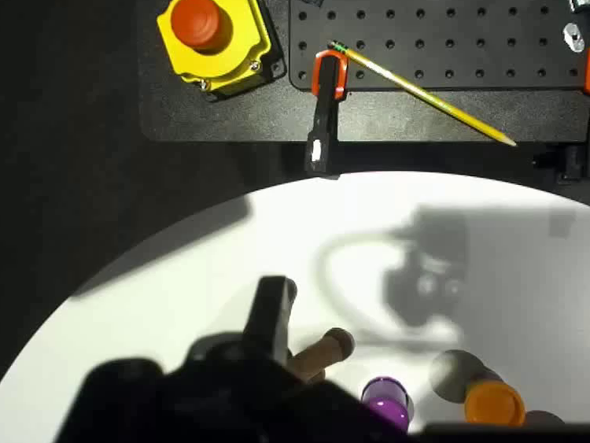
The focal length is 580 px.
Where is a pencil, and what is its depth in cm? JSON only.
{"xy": [425, 95], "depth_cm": 50.2}
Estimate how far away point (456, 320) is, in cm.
55.8
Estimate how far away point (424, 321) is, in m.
0.56
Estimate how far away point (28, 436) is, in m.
0.62
